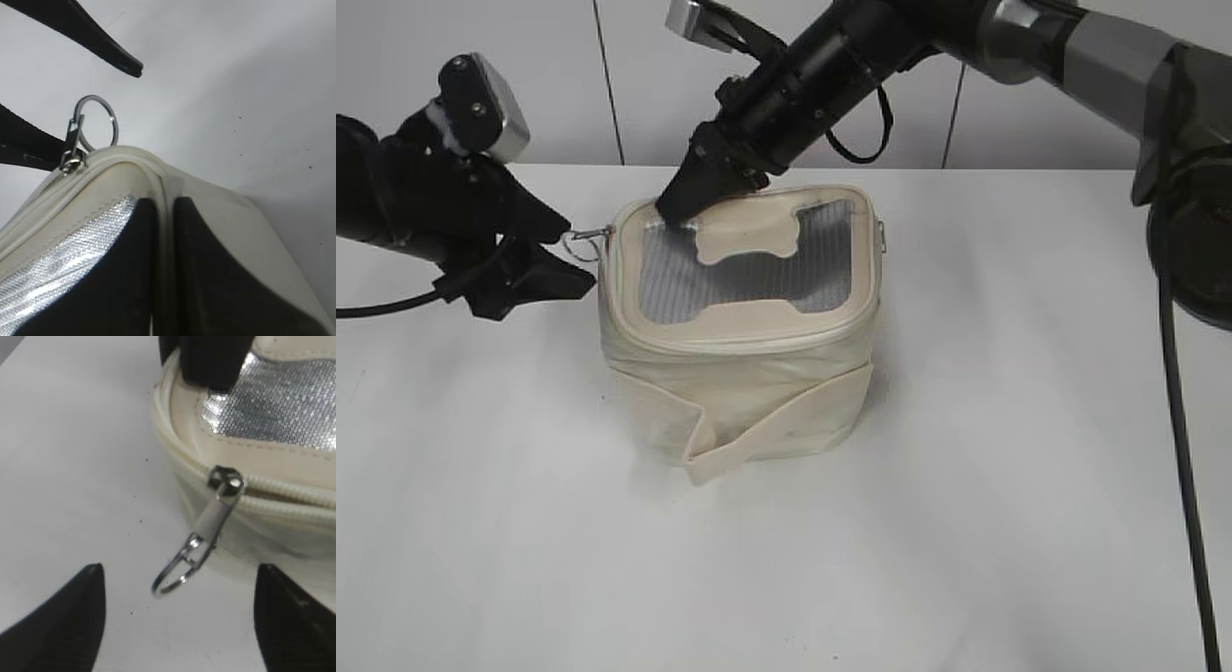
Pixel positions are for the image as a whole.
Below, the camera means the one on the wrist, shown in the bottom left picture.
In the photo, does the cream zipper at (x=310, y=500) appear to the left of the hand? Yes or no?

No.

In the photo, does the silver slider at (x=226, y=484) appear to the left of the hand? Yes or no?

No.

